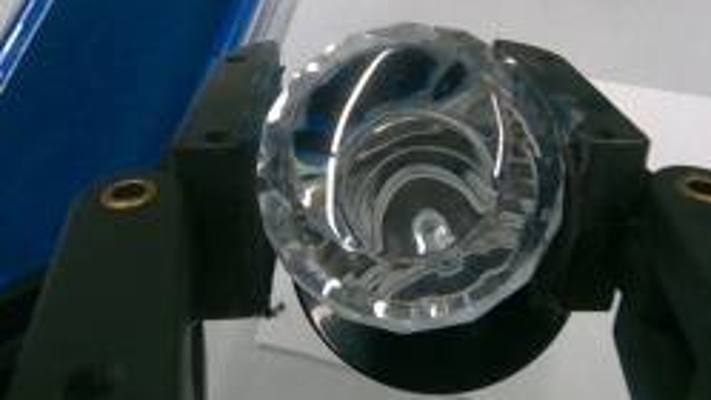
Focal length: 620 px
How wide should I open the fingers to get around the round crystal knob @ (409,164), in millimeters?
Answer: around 41 millimeters
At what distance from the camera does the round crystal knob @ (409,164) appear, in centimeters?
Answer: around 8.8 centimeters
